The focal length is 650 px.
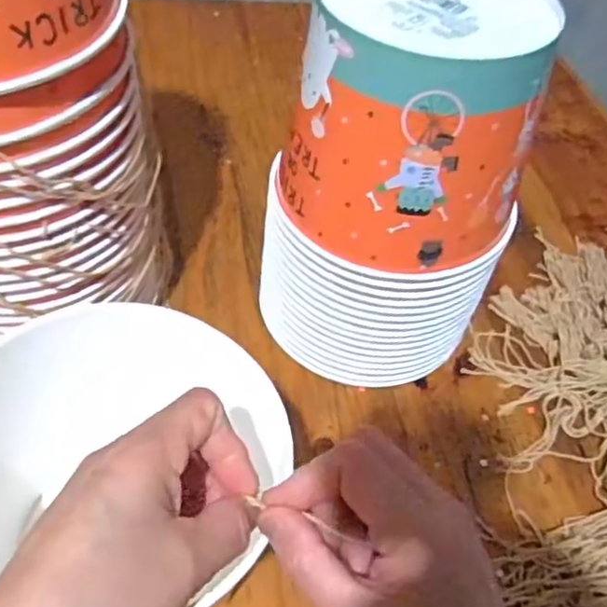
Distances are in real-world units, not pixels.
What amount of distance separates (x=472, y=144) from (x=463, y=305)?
144mm

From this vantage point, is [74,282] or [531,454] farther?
[531,454]

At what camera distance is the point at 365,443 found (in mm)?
267

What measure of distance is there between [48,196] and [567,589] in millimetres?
375

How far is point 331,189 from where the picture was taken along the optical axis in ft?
1.225

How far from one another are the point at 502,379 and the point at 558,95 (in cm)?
44.9

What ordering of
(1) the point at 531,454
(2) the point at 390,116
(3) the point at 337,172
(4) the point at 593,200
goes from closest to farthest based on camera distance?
(2) the point at 390,116 → (3) the point at 337,172 → (1) the point at 531,454 → (4) the point at 593,200

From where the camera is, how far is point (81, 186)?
0.353 metres

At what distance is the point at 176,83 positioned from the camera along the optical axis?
0.711 m

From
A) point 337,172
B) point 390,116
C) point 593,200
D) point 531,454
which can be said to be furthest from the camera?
point 593,200

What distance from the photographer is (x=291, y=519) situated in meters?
0.260

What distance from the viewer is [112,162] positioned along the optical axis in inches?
14.64

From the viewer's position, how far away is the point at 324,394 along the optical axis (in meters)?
0.479

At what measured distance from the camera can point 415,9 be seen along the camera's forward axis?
352mm

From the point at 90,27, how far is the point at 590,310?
43.1cm

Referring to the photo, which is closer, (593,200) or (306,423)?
(306,423)

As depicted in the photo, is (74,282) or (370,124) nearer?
(370,124)

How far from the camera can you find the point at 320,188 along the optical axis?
0.380 m

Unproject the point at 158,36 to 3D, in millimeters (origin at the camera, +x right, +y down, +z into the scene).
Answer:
(-172, -316, 761)

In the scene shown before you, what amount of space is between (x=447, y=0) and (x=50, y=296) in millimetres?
287

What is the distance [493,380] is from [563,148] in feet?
1.118

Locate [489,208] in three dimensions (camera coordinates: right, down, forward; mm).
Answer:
(109, -56, 380)

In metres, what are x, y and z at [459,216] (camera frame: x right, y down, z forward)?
(0.089, -0.050, 0.373)
